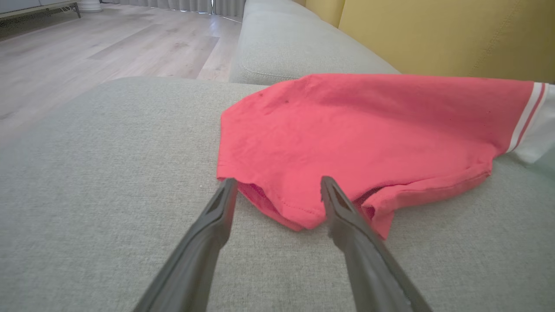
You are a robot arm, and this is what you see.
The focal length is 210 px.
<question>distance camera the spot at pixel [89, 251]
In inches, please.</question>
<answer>I'd say 5.4 inches.</answer>
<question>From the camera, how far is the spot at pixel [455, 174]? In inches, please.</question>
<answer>7.9 inches, roughly.</answer>
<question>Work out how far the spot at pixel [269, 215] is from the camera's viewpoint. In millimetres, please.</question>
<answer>It's about 169 millimetres away.</answer>
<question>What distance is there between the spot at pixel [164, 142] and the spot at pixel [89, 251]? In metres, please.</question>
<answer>approx 0.120 metres</answer>
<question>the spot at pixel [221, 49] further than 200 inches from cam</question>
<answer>No</answer>
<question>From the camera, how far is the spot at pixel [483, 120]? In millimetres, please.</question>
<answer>268 millimetres, roughly.</answer>
